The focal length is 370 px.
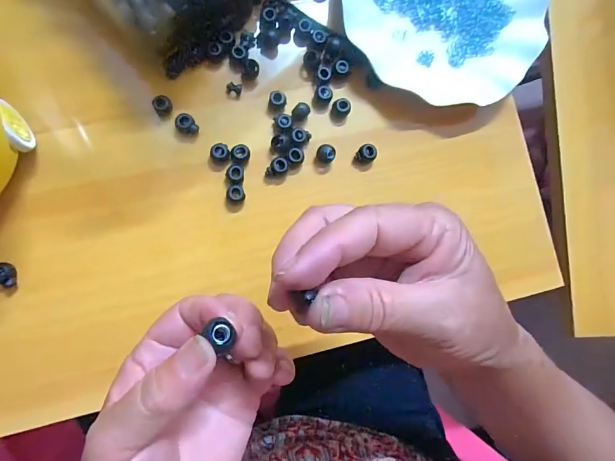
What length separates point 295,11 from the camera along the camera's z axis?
12.51 inches

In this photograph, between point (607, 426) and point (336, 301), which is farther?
point (607, 426)

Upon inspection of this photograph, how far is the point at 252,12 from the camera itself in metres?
0.319

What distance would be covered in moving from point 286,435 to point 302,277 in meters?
0.263

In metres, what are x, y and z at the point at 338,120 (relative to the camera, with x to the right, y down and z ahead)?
(0.026, -0.096, 0.327)

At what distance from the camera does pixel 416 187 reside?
0.345 meters

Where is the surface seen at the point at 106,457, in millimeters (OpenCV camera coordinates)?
(-82, 93, 150)

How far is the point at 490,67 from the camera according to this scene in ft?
1.119

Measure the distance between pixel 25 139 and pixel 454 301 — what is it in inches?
12.21

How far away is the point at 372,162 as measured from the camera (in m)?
0.330

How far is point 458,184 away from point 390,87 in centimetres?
10.9

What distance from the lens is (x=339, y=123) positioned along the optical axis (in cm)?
32.7

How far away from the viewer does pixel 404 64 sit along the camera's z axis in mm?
335

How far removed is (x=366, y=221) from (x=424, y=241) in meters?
0.031

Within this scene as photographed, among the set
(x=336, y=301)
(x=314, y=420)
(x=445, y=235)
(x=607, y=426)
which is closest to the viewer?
(x=336, y=301)

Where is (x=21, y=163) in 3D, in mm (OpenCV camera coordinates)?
(-220, -52, 275)

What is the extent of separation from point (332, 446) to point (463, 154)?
0.924ft

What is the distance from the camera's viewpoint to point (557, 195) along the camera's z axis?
0.362 metres

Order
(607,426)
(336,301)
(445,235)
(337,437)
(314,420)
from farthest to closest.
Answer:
(314,420), (337,437), (607,426), (445,235), (336,301)

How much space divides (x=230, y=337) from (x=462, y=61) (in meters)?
0.321

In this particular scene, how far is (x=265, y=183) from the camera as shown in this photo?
1.023 feet

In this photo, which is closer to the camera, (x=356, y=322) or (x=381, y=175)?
(x=356, y=322)

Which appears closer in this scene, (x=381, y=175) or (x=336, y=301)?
(x=336, y=301)
